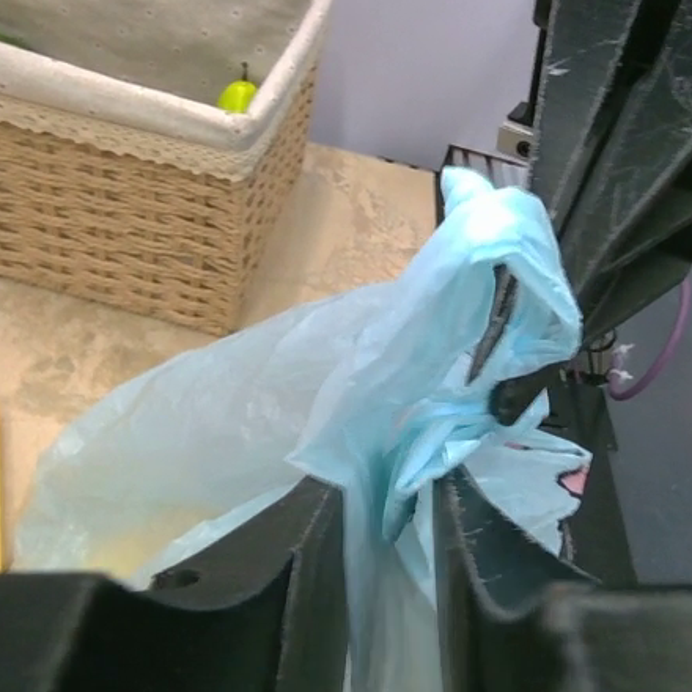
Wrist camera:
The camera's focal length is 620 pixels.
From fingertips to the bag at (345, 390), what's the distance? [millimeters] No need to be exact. 31 mm
